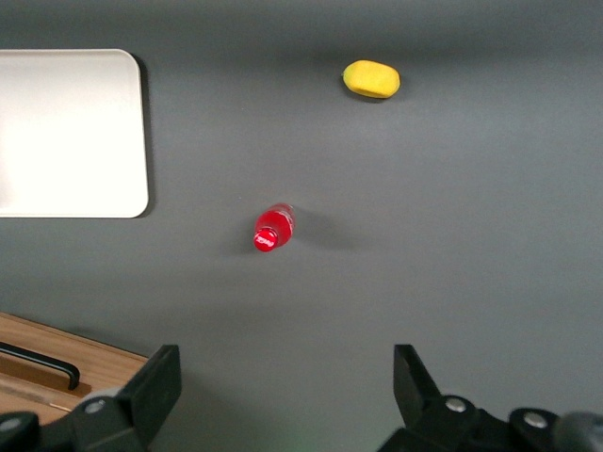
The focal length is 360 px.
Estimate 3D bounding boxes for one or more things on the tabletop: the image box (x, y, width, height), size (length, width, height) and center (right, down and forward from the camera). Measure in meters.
red bottle: [253, 203, 42, 49]; [0.043, 0.042, 0.177]; [-0.034, -0.004, 0.521] m

